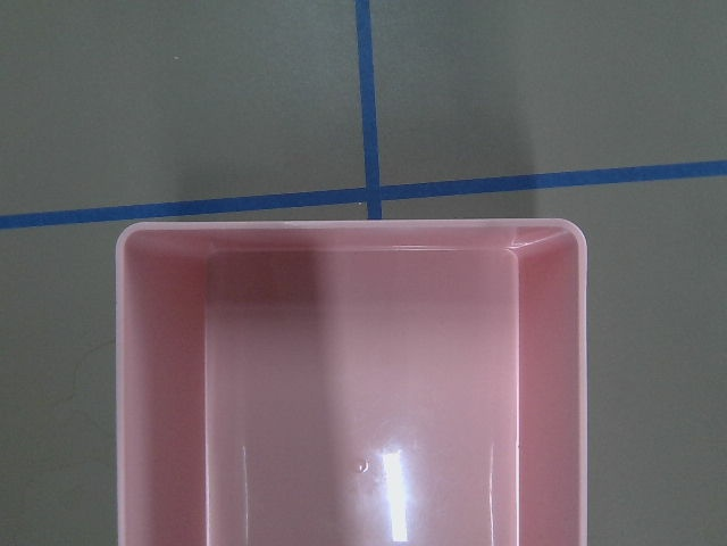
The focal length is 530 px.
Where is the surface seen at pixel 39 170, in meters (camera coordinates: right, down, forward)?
(-0.241, -0.075, 0.388)

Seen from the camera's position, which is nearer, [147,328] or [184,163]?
[147,328]

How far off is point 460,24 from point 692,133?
6.86 inches

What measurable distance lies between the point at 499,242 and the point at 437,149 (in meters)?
0.08

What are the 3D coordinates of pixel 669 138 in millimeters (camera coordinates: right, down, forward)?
(207, -90, 356)

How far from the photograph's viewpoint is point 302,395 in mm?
372

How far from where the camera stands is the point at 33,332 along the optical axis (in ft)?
1.28

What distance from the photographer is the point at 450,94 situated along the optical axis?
0.37 meters

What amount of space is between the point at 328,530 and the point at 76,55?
39.0 centimetres

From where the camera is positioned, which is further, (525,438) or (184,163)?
(184,163)

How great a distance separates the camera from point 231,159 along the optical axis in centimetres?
37.8

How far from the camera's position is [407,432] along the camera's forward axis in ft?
1.20

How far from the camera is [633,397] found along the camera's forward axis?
0.36 metres

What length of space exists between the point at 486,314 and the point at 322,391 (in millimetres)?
127

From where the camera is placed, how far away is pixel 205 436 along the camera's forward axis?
1.234 feet

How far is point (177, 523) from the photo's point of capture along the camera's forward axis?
0.34m

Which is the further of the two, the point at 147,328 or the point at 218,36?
the point at 218,36

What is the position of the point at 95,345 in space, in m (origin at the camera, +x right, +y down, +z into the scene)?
(-0.198, 0.054, 0.386)

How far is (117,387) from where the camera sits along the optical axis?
0.923ft

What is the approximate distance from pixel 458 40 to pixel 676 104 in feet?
0.51

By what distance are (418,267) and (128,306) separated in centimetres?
18.3
